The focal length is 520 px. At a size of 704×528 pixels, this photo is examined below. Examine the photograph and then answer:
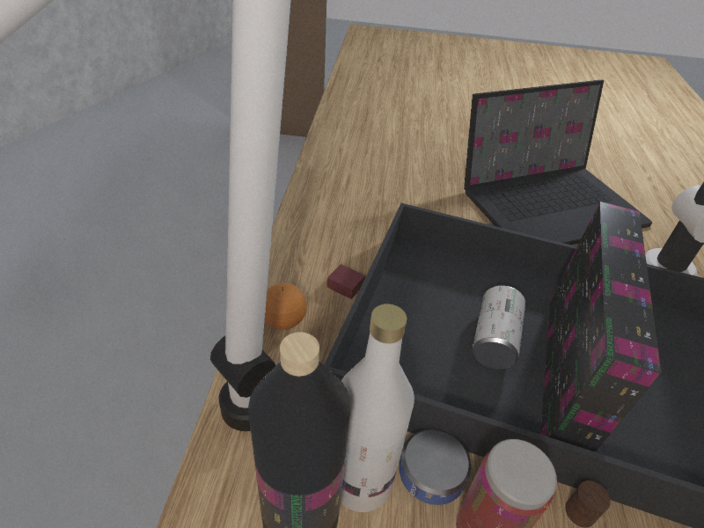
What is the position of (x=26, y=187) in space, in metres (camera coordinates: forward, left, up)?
(2.512, 1.575, 0.373)

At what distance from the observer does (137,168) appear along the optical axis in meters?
2.691

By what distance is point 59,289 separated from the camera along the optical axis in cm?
203.0

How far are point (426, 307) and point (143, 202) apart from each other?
2.002 metres

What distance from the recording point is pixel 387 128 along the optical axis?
1.321 meters

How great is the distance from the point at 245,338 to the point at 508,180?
0.779 meters

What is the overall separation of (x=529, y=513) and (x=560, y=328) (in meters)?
0.337

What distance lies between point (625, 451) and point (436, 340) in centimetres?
29.2

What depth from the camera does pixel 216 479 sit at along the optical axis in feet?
2.065

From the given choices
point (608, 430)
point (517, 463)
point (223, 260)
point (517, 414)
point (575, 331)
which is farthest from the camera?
point (223, 260)

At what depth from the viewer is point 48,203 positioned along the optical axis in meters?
2.427

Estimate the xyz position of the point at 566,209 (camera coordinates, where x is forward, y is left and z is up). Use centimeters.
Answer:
(108.3, -44.7, 11.3)

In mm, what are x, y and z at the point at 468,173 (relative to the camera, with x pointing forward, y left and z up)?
(1099, -247, 191)

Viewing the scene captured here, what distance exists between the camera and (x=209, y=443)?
0.662m

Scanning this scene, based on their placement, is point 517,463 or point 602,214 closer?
point 517,463

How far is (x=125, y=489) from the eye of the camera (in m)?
1.480

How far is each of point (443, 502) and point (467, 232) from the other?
47.9 cm

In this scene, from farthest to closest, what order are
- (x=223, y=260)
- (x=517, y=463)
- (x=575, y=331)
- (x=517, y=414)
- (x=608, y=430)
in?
(x=223, y=260) → (x=517, y=414) → (x=575, y=331) → (x=608, y=430) → (x=517, y=463)

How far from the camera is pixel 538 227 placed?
1031mm

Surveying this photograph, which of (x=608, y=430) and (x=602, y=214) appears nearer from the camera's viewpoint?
(x=608, y=430)

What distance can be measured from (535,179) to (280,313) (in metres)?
0.705

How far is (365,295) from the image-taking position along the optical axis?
797 millimetres
